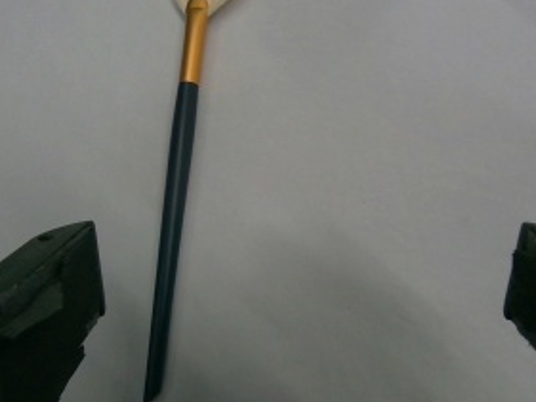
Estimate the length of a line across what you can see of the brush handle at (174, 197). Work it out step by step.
Real size ≈ 10.9 cm
Endpoints: (149, 401), (189, 82)
Size in pixels = √((189 - 149)² + (401 - 82)²) = 321 px
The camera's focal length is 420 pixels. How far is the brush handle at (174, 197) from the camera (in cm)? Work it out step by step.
Depth = focal length × real size / size in pixels = 420 × 10.9 / 321 = 14.3 cm
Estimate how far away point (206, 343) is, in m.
0.136
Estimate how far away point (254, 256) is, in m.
0.142
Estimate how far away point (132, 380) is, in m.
0.134
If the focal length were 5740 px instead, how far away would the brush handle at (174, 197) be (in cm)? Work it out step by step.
Depth = focal length × real size / size in pixels = 5740 × 10.9 / 321 = 194.9 cm
